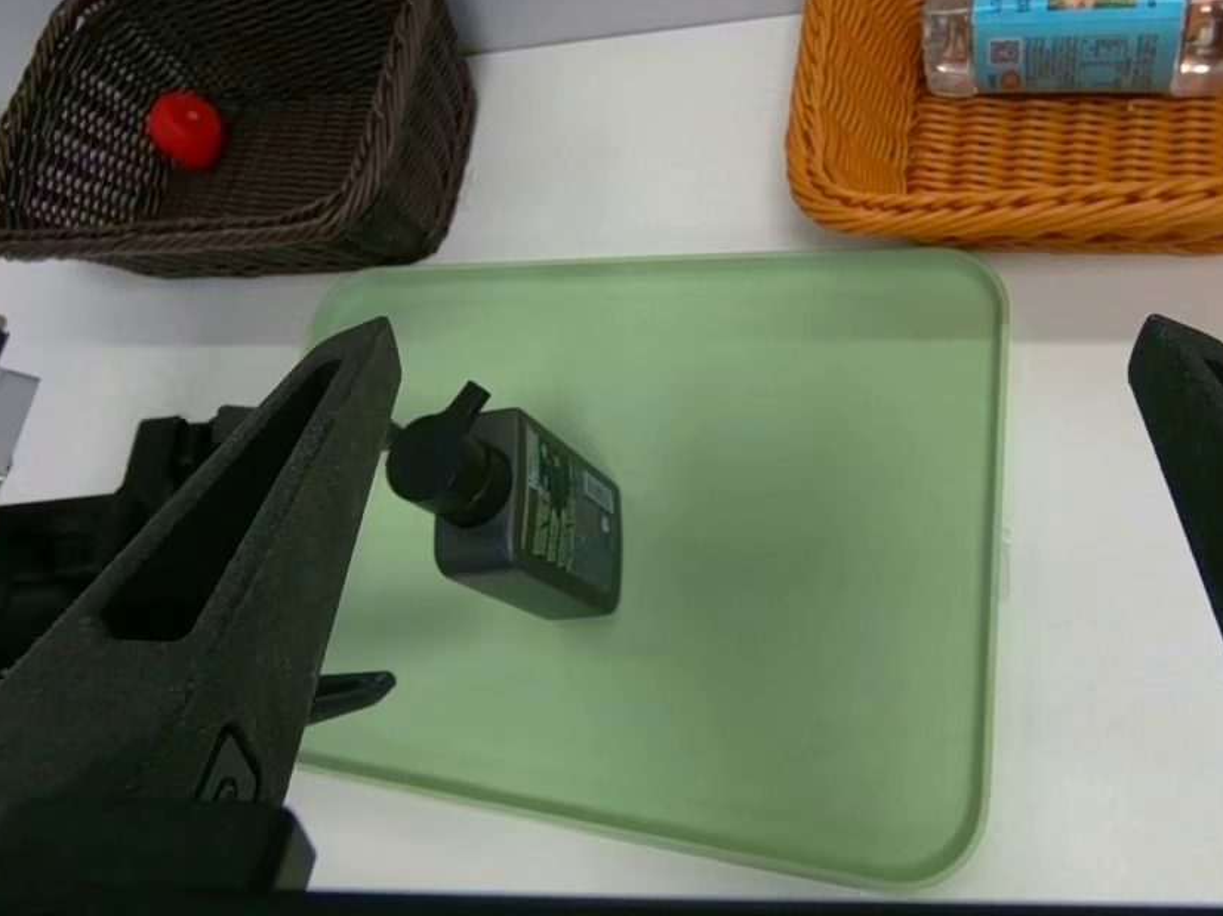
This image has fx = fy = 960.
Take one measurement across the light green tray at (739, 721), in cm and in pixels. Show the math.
Physical size ≈ 27.3 cm
Edge pixels: (648, 839), (660, 259)
Size in the image = √((660 - 648)² + (839 - 259)²) = 580 px
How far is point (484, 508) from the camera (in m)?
0.35
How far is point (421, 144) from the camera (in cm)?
52.2
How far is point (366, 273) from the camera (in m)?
0.56
